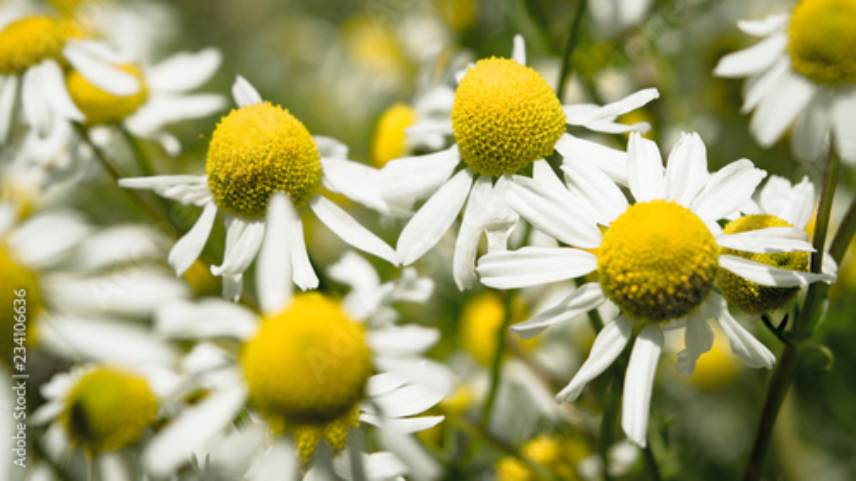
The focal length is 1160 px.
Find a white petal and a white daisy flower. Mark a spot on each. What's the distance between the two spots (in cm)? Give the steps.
White petal: at (641, 384), depth ~ 8.0 cm
White daisy flower: at (646, 261), depth ~ 8.1 cm
Difference across the image ~ 0.9 cm
Depth difference = 8.1 - 8.0 = 0.1 cm
Distance = sqrt(difference across the image**2 + depth difference**2) = sqrt(0.9**2 + 0.1**2) = 0.9 cm
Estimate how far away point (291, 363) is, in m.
0.075
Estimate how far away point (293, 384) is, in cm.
7.6
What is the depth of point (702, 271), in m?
0.081
